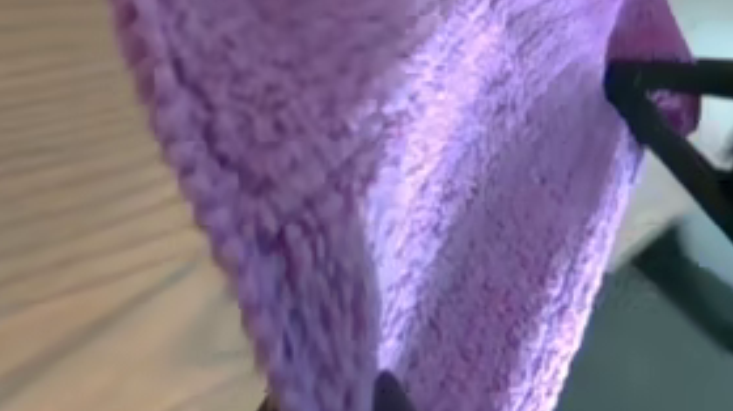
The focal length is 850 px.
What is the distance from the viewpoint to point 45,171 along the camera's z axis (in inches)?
7.18

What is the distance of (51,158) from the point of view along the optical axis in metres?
0.181

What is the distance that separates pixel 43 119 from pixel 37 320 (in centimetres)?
6.1

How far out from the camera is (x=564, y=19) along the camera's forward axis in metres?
0.279

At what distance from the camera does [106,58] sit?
0.176 m

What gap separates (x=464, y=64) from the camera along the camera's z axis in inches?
9.18

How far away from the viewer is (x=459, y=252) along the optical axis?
24.1cm

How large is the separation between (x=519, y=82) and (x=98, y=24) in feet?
0.458

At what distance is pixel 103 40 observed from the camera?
0.172m

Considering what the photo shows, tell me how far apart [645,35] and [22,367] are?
24.3cm

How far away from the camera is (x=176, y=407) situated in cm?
29.6

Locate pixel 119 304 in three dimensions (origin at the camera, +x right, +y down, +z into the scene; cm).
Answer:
(-6.8, 2.7, 23.4)

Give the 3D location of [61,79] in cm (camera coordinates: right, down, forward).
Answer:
(-6.3, -2.6, 17.0)

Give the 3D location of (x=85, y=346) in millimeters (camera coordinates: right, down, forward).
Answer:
(-77, 38, 233)

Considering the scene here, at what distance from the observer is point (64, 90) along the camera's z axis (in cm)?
17.2
